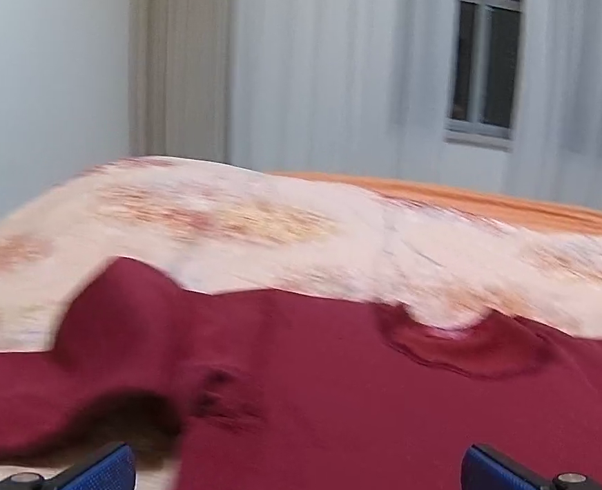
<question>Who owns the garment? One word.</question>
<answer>Unknown</answer>
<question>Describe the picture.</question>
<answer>A maroon long-sleeved top is spread out on a bed with a floral cover, with pale curtains and a window behind it and two blue-and-black gripper tips at the bottom edge.</answer>
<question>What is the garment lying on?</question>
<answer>The garment is lying on a bed with a floral cover.</answer>
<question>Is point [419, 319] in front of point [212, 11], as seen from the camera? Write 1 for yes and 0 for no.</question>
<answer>1</answer>
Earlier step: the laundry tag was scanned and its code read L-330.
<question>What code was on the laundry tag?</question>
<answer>It was L-330.</answer>
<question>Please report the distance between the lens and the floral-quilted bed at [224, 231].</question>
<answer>1.9 ft</answer>
